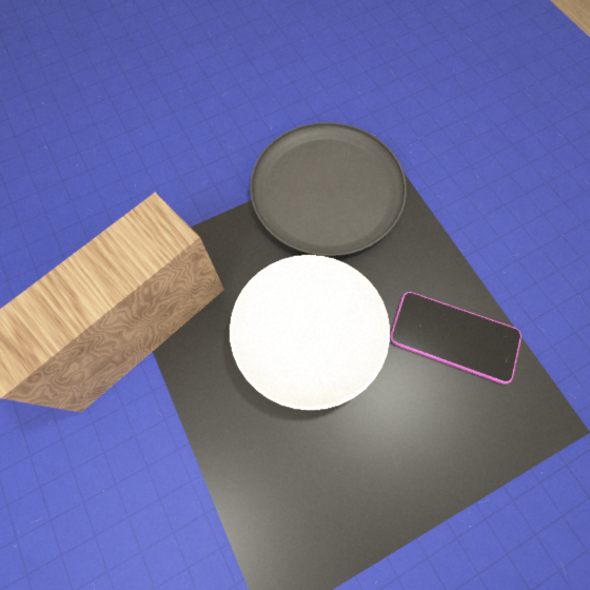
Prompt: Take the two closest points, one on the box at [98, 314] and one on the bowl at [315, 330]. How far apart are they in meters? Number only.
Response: 0.038

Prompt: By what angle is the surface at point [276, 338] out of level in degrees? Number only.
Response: 7

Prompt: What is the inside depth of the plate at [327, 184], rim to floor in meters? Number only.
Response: 0.014

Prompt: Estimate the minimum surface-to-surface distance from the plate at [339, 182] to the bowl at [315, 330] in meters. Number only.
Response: 0.032

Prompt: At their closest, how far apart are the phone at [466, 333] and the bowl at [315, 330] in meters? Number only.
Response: 0.032

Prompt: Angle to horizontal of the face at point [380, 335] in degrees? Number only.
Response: 66

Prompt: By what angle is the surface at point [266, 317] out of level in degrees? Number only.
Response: 36

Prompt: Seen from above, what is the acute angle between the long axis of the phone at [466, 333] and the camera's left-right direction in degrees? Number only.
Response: 21

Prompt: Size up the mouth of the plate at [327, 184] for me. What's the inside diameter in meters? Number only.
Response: 0.214

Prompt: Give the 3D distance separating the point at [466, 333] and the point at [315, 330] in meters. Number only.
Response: 0.188

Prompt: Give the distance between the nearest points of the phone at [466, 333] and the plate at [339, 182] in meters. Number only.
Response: 0.077

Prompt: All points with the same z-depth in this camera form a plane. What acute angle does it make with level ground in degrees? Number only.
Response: 20

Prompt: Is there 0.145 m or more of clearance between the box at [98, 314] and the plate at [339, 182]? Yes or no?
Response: no

